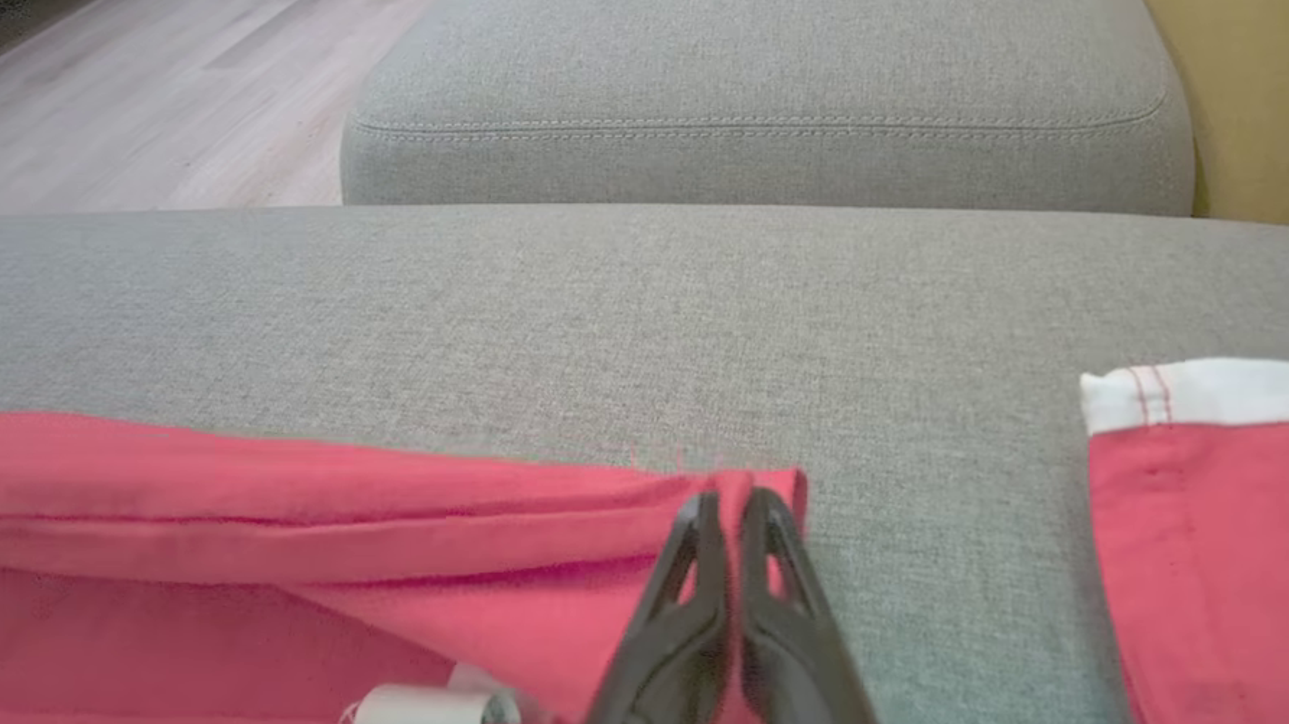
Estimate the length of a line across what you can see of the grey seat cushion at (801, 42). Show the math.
Real size ≈ 48.7 cm
Opposite edges: (405, 37), (1162, 48)
Size in pixels = sqrt((1162 - 405)^2 + (48 - 37)^2) = 757 px
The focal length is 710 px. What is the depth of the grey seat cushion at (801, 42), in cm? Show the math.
Distance from the camera = focal length * real size / size in pixels = 710 * 48.7 / 757 = 45.7 cm
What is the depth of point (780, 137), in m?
0.400
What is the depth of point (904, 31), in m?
0.409
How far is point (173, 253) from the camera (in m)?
0.290
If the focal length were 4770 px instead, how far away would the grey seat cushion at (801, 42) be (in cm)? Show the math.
Distance from the camera = focal length * real size / size in pixels = 4770 * 48.7 / 757 = 306.9 cm
